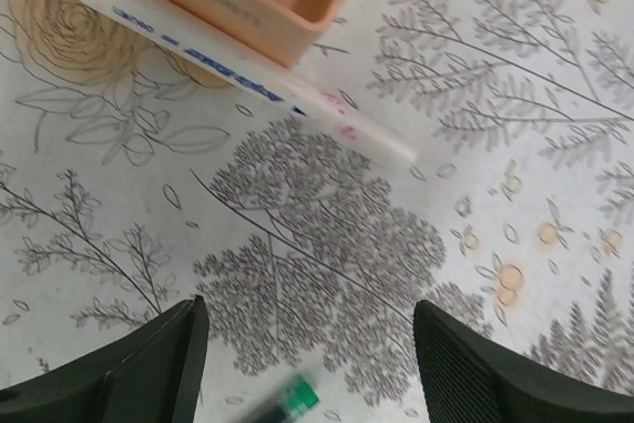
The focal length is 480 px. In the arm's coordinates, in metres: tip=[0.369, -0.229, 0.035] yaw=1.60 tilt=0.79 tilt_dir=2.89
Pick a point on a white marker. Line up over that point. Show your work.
White marker: at (131, 9)
Where the gripper would land: (291, 289)
Offset right in the picture ≈ -0.049 m
Offset up in the picture ≈ 0.088 m
Picture right, in the arm's axes = (cos(yaw), sin(yaw)) = (cos(1.60), sin(1.60)) = (-0.029, 1.000)
Picture up, in the arm's axes = (-sin(yaw), cos(yaw)) = (-1.000, -0.029)
Move = offset right * picture right + offset up * picture up = -0.049 * (-0.029, 1.000) + 0.088 * (-1.000, -0.029) = (-0.087, -0.052) m
New position = tip + move = (0.369, -0.229) + (-0.087, -0.052) = (0.282, -0.281) m
Length of the move = sqrt((-0.087)^2 + (-0.052)^2) = 0.101 m
Lined up before moving (within 0.02 m)? 0.101 >= 0.02, so no
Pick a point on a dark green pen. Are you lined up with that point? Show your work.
Dark green pen: at (297, 401)
Where the gripper would land: (291, 289)
Offset right in the picture ≈ 0.001 m
Offset up in the picture ≈ -0.039 m
Picture right, in the arm's axes = (cos(yaw), sin(yaw)) = (cos(1.60), sin(1.60)) = (-0.029, 1.000)
Picture up, in the arm's axes = (-sin(yaw), cos(yaw)) = (-1.000, -0.029)
Move = offset right * picture right + offset up * picture up = 0.001 * (-0.029, 1.000) + (-0.039) * (-1.000, -0.029) = (0.039, 0.002) m
New position = tip + move = (0.369, -0.229) + (0.039, 0.002) = (0.408, -0.227) m
Length of the move = sqrt(0.039^2 + 0.002^2) = 0.039 m
Lined up (within 0.02 m)? 0.039 >= 0.02, so no
